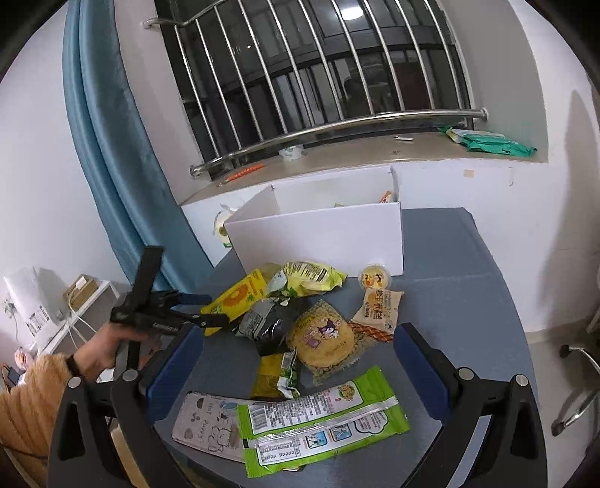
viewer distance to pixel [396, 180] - 16 in
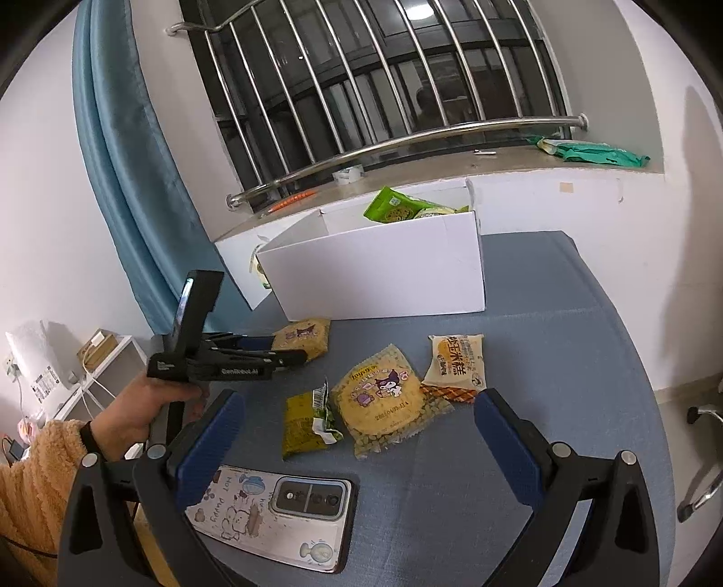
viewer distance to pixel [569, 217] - 15 in
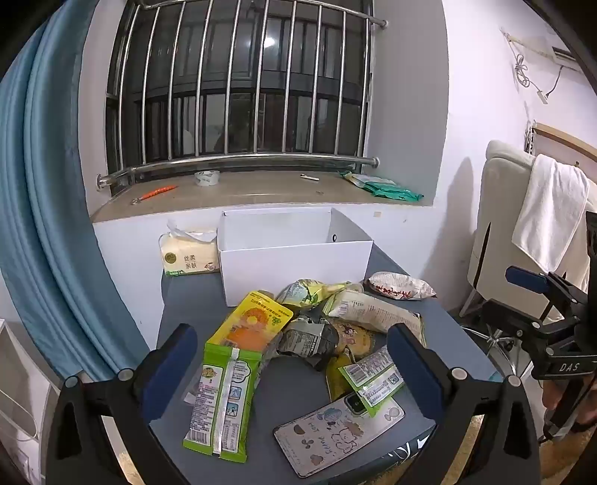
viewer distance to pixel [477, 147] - 26 in
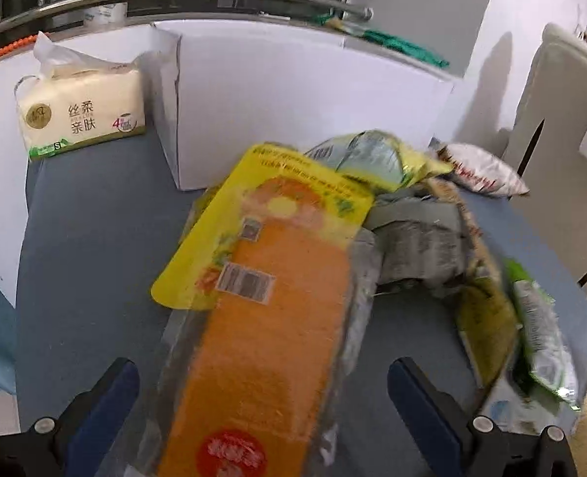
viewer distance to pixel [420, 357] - 6 in
